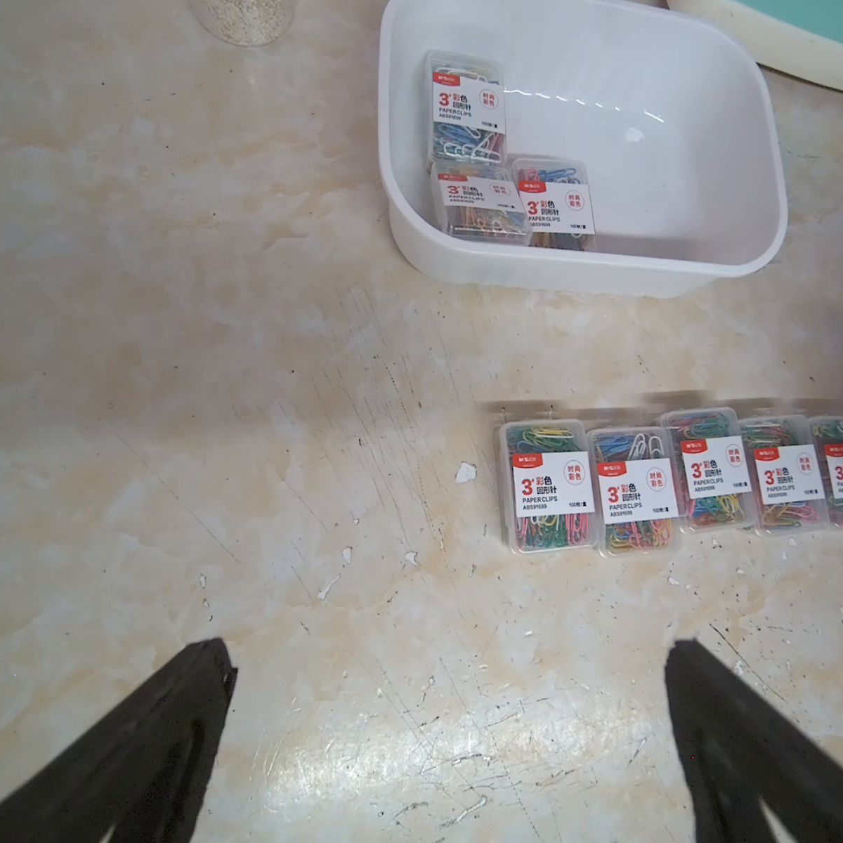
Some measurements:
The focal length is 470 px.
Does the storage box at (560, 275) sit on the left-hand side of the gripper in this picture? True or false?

False.

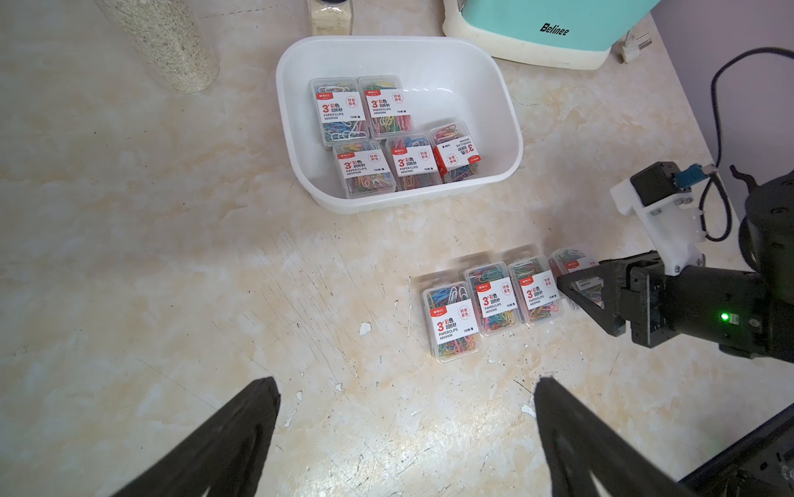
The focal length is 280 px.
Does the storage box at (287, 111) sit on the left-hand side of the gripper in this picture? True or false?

True.

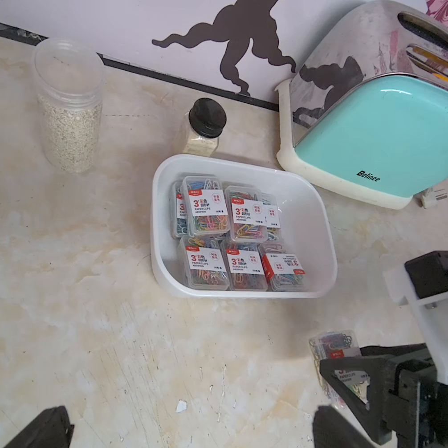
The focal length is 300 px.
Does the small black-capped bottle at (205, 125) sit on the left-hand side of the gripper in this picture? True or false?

False.

